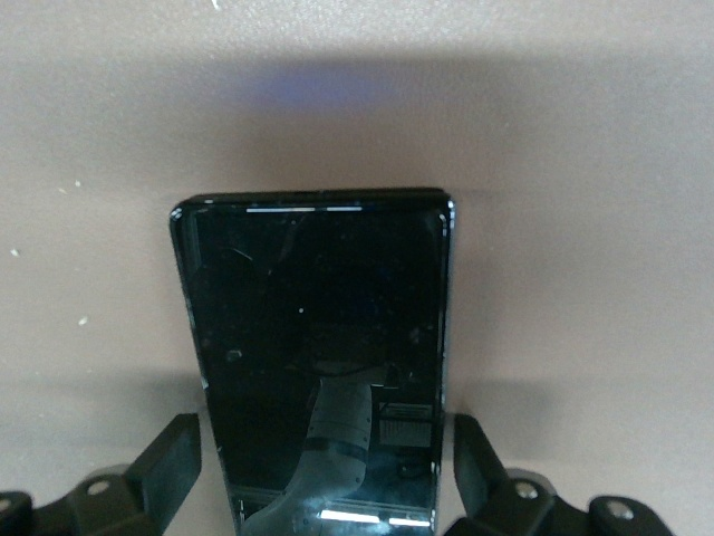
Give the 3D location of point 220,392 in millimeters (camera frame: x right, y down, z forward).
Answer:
(-42, 37, 130)

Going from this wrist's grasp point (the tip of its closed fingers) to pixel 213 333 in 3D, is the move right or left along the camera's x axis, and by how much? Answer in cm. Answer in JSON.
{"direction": "left", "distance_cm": 3.0}

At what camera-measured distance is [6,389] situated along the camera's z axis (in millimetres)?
143

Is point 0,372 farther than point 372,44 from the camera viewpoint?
Yes

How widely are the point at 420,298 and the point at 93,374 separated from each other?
10.9 centimetres

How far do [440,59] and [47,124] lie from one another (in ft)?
0.319

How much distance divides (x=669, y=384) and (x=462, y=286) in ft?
0.245

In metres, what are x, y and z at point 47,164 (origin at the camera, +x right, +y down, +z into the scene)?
(-0.081, -0.027, 0.111)

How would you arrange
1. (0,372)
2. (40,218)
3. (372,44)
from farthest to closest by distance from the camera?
(0,372), (40,218), (372,44)

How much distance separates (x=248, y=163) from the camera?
0.109m

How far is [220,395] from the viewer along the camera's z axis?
0.131 m

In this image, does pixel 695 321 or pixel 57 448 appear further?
pixel 57 448

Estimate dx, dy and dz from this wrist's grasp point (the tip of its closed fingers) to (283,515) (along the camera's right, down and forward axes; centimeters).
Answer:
(-1.5, 2.4, -1.8)

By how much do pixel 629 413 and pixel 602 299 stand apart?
0.148 feet

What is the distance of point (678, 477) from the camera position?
148mm

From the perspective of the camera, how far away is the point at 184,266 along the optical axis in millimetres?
113

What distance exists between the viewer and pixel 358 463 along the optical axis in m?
0.136

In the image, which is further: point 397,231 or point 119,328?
point 119,328

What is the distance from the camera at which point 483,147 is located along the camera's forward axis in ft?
0.345

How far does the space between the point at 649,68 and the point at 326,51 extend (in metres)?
0.073

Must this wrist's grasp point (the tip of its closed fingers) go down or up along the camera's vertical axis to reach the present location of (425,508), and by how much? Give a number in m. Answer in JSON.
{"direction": "down", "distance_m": 0.020}

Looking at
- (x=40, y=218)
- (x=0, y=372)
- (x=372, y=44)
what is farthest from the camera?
(x=0, y=372)

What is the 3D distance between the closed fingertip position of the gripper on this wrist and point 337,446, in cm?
3.1

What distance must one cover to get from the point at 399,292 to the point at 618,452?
10.0 cm

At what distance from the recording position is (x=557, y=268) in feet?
0.386

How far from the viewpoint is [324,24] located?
9.5 centimetres

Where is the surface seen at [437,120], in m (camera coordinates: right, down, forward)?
(0.019, -0.036, 0.103)
